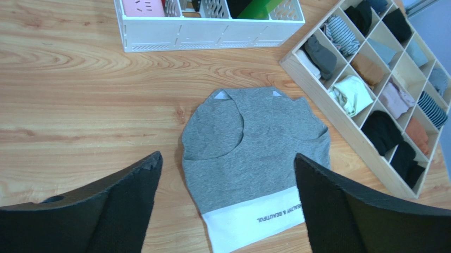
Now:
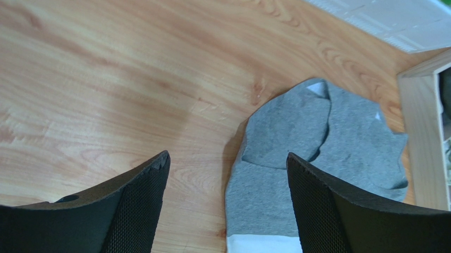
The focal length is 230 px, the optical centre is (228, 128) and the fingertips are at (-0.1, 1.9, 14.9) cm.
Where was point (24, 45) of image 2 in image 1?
[28, 148]
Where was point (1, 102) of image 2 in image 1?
[26, 184]
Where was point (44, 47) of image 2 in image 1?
[39, 144]
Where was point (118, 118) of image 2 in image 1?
[98, 166]
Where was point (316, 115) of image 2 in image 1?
[227, 112]
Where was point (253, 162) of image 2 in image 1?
[198, 159]
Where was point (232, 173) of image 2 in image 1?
[184, 170]
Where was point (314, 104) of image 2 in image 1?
[221, 106]
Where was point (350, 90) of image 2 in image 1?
[247, 86]
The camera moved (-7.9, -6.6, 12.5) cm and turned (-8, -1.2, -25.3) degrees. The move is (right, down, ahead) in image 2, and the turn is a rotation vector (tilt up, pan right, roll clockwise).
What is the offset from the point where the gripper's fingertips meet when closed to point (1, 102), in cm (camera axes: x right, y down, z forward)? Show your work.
Match in image 1: (26, 184)
Lens distortion: small
Corrected for the turn = (26, 184) rotated by (8, 1.2, 25.3) degrees = (36, 63)
Disparity in y = 63 - 102 = -39 px
Pixels from centre = 63 - 128 = -65 px
Depth = (focal length * move down - pixels from centre * move ahead) / disparity = (230 * (-6.6) - (-65) * 12.5) / (-39) = (-1518 - (-812.5)) / (-39) = -705.5 / (-39) = 18.1 cm
Right of the camera ≈ -18.1 cm
Down from the camera ≈ -2.1 cm
From the fingertips = (right, down, depth) - fingertips = (-18.1, -2.1, 18.1) - (-0.1, 1.9, 14.9) = (-18.0, -4.0, 3.2) cm
Is that point where the fingertips would close? no
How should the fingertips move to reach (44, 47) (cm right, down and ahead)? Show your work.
Match in image 1: (39, 144)
Lens distortion: small, but the parallax is too slight for a reliable depth
Depth by eye ≈ 18.6 cm
Right of the camera ≈ -15.2 cm
Down from the camera ≈ -6.7 cm
From the fingertips = (right, down, depth) - fingertips = (-15.2, -6.7, 18.6) - (-0.1, 1.9, 14.9) = (-15.1, -8.6, 3.7) cm
Is that point where the fingertips would close? no
